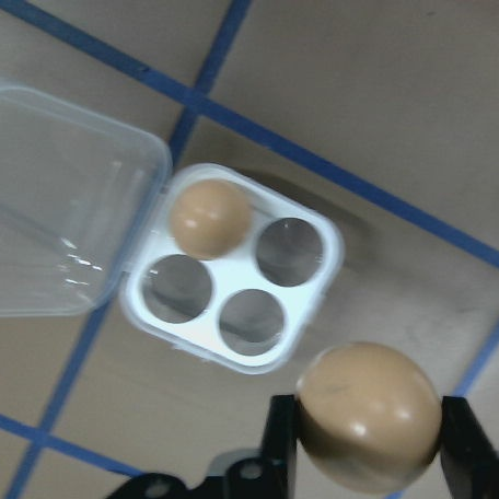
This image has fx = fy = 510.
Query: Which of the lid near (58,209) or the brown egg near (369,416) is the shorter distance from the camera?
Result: The brown egg.
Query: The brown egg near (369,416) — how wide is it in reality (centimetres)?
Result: roughly 4.0 cm
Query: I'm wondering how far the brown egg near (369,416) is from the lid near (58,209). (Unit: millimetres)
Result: Roughly 247 mm.
